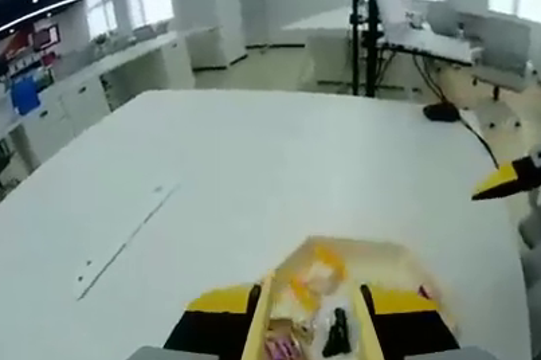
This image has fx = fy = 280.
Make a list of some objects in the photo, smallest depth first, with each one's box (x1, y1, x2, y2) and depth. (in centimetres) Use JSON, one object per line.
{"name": "black plastic object", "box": [322, 308, 352, 357], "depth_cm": 23.6}
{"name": "black plastic object", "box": [423, 102, 459, 122], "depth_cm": 61.3}

